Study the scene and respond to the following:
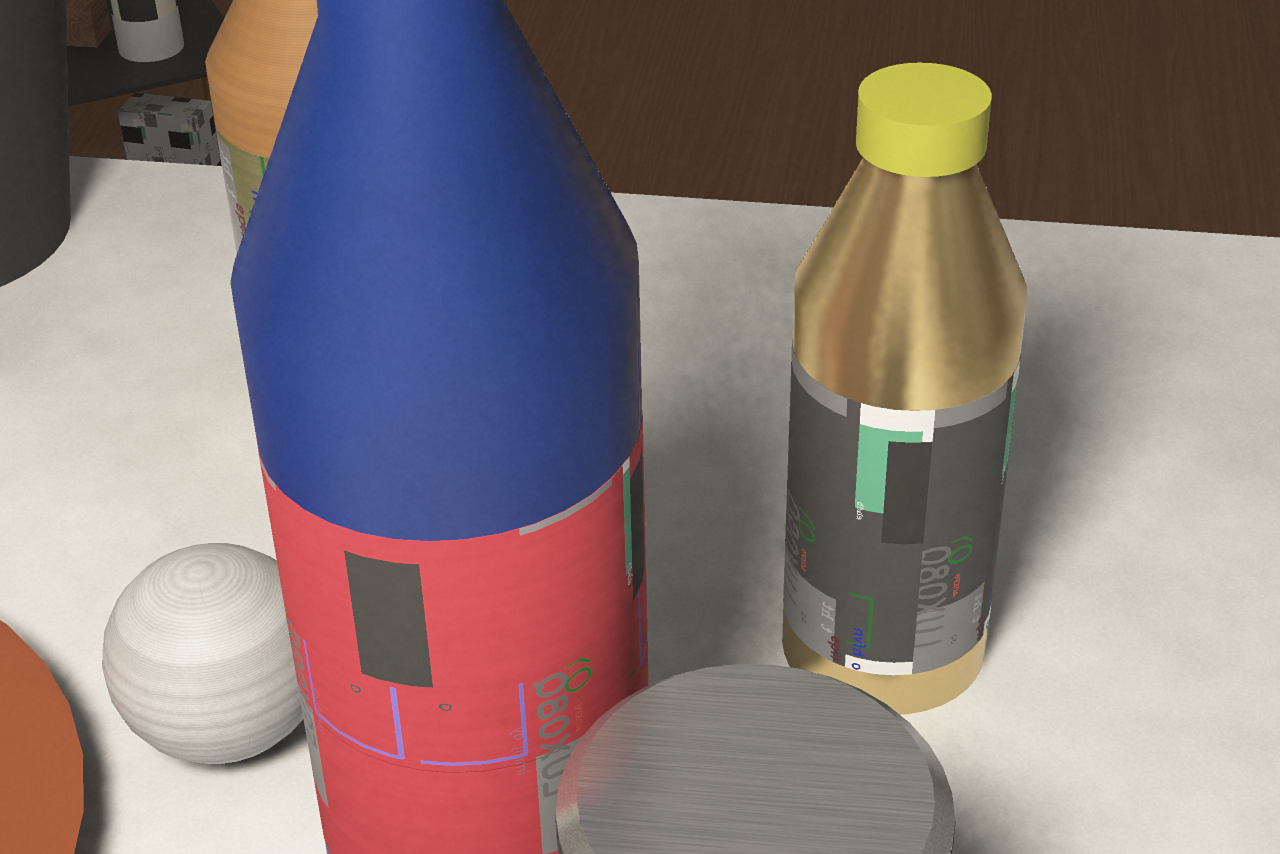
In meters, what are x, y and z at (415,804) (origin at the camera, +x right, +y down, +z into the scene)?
(-0.046, 0.077, 0.413)

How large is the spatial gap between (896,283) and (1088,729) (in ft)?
0.478

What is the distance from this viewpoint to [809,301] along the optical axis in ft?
1.572

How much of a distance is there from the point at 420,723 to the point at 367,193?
0.114 metres

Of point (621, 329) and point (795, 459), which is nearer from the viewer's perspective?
point (621, 329)

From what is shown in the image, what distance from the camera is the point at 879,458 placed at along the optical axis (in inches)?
19.14

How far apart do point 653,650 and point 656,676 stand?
10 mm

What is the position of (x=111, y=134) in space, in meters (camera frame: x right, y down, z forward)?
(-0.603, -0.333, 2.293)

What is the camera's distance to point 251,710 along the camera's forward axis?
499mm

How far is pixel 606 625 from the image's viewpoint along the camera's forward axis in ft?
1.315

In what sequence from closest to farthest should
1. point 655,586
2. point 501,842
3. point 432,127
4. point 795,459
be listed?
point 432,127 < point 501,842 < point 795,459 < point 655,586

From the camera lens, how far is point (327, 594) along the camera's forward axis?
38.6 centimetres

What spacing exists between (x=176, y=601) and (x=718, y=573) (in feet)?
0.534

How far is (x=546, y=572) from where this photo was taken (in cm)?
38.0

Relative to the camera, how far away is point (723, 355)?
67.1 cm

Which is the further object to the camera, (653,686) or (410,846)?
(410,846)

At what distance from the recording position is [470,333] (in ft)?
1.132

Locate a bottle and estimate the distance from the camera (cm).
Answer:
(902,401), 47.5 cm
